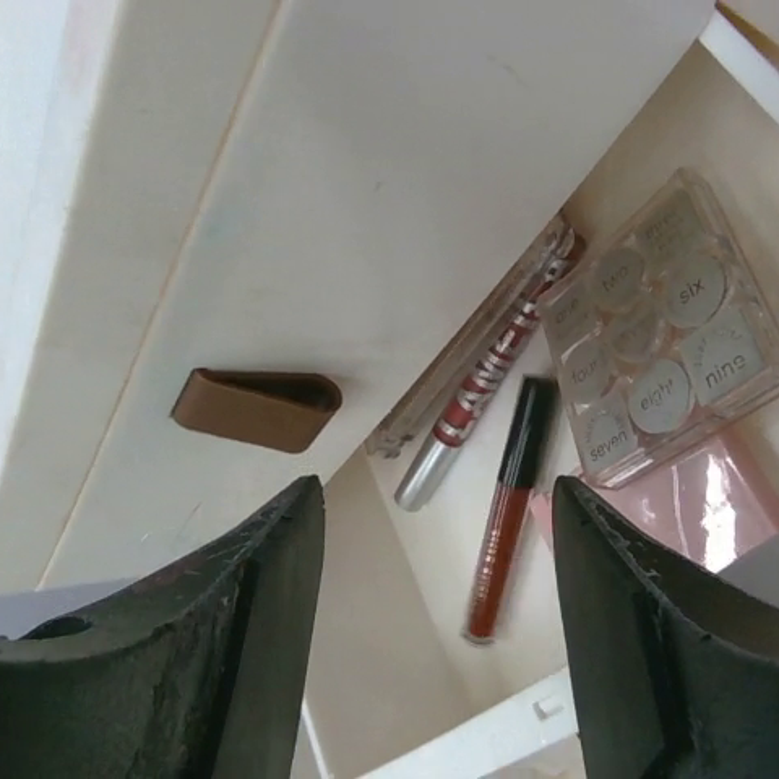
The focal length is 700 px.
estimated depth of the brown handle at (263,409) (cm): 16.8
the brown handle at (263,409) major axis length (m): 0.035
